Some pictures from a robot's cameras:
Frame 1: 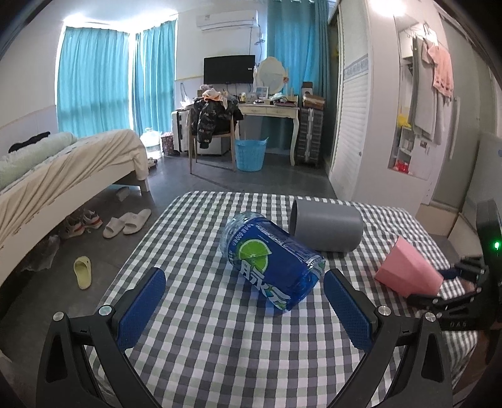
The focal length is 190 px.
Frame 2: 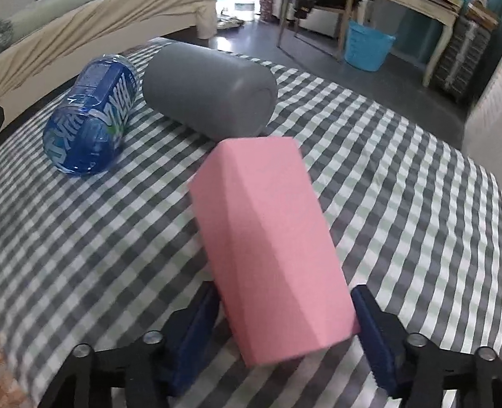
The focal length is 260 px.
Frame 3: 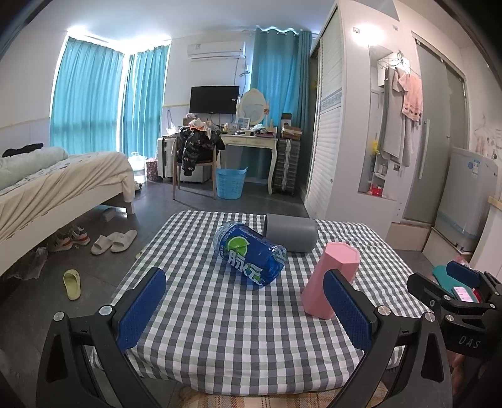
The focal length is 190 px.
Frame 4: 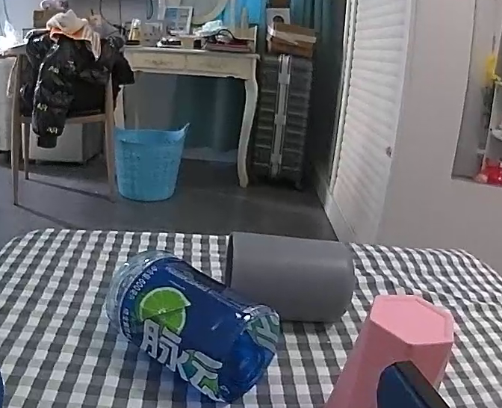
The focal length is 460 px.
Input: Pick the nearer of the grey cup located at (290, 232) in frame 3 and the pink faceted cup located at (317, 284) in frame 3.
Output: pink faceted cup
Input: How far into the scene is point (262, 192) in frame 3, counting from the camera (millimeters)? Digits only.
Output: 2446
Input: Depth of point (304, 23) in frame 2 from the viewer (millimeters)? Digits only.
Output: 2034
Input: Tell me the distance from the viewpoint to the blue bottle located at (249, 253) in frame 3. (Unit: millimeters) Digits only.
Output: 276
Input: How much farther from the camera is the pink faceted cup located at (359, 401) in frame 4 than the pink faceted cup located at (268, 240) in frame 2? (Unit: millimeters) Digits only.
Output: 128
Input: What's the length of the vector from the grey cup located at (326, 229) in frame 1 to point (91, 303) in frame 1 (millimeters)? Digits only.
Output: 1010
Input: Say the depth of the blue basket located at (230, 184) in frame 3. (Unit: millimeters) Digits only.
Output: 2076
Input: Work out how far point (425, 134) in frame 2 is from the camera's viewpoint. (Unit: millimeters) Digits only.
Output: 231
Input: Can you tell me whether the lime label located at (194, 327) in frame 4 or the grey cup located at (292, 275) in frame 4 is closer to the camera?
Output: lime label
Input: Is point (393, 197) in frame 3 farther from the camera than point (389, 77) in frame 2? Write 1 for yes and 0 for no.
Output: 0
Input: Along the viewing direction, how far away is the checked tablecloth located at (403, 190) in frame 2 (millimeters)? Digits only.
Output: 186
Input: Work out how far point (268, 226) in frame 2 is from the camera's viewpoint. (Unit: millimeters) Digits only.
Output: 103
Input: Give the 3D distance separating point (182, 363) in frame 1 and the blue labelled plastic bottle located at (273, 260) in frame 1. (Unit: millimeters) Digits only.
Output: 135
